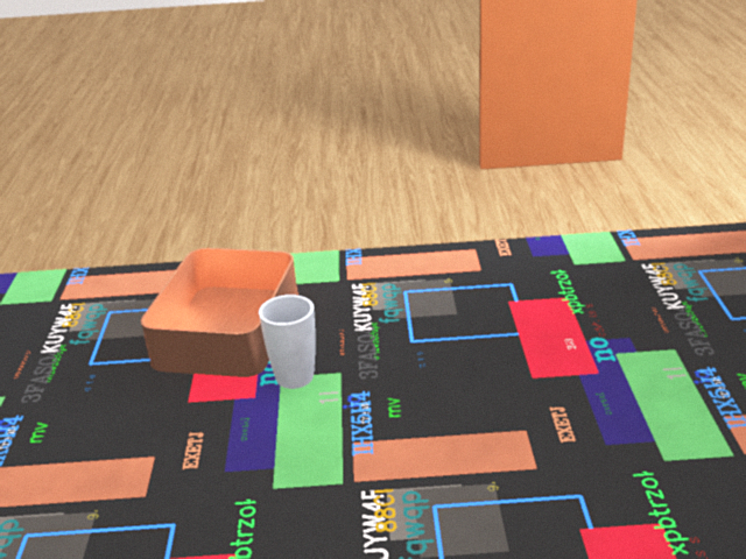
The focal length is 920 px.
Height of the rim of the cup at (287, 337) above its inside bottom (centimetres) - 8.0 cm
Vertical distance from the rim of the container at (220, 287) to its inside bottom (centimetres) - 5.5 cm
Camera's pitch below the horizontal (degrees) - 31 degrees
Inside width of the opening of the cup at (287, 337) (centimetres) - 5.1 cm
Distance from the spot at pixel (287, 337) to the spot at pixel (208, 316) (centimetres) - 20.4 cm
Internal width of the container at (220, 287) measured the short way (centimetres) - 12.9 cm
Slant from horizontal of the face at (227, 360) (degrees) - 90 degrees
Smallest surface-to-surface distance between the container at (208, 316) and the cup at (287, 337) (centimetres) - 1.1 cm
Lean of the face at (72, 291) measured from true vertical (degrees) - 90 degrees
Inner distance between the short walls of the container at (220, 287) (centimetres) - 17.3 cm
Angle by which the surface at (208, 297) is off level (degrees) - 0 degrees
